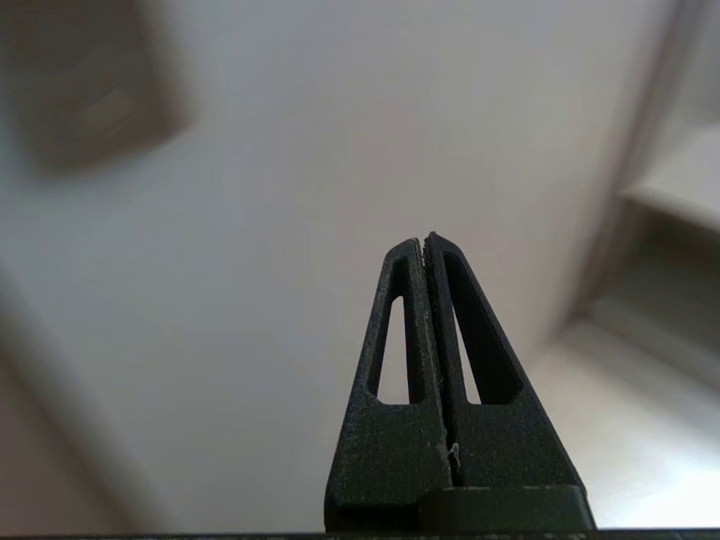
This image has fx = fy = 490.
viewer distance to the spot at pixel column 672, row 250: 113 centimeters
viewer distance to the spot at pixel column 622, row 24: 58 centimeters
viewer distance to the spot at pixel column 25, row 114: 20 centimeters
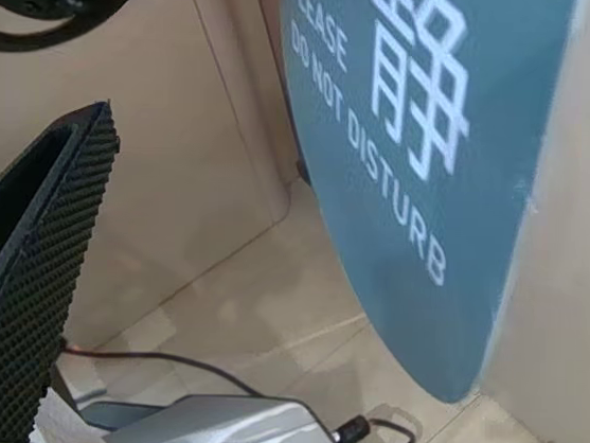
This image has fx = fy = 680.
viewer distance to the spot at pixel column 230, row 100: 98 centimeters
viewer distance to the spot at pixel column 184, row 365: 109 centimeters
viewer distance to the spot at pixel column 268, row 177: 112 centimeters
